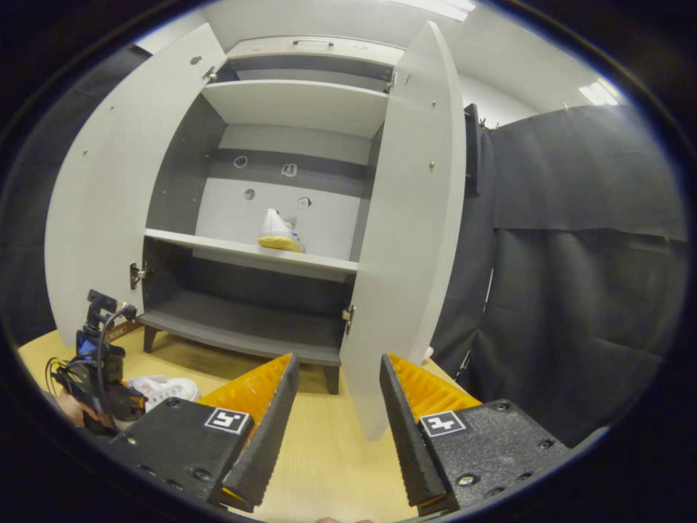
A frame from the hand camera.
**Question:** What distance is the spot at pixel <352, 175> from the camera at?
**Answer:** 25.9 in

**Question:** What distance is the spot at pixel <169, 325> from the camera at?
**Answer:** 13.8 in

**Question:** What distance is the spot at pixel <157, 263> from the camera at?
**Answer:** 16.3 in

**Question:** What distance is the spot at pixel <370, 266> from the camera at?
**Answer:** 13.9 in

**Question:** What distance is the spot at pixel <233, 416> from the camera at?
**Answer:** 2.4 in

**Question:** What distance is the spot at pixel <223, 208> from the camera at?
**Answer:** 24.4 in

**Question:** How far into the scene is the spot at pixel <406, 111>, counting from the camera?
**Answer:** 11.1 in

